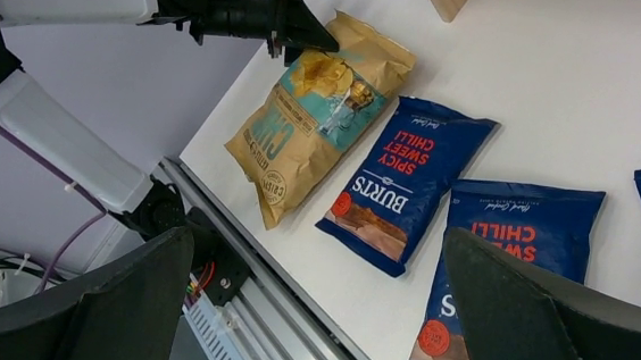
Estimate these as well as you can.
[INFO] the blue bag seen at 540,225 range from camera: 373 millimetres
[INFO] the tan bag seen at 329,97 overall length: 257 millimetres
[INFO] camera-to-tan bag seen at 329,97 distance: 560 millimetres
